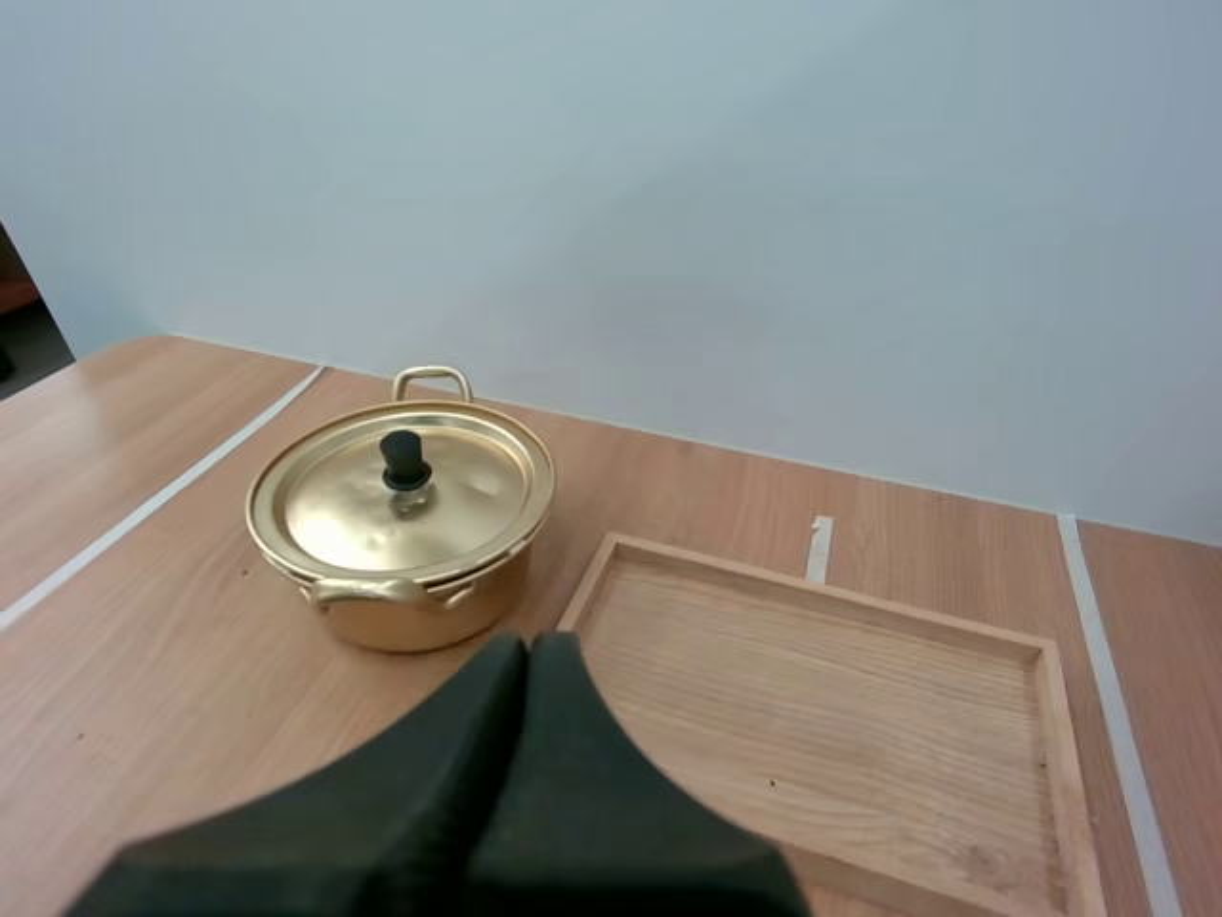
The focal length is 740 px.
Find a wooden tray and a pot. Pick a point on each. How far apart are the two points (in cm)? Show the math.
Wooden tray: pixel (821, 700), depth ≈ 37.2 cm
Pot: pixel (409, 610), depth ≈ 36.4 cm
Offset across the image ≈ 21.1 cm
Depth offset = 37.2 − 36.4 = 0.8 cm
Total distance = √(offset across the image² + depth offset²) = √(21.1² + 0.8²) = 21.1 cm
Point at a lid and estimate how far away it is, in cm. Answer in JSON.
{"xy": [329, 499], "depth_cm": 38.4}
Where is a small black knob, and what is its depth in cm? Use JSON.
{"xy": [403, 459], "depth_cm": 38.7}
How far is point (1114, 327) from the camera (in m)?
0.44
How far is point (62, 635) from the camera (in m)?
0.40
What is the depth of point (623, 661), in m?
0.39
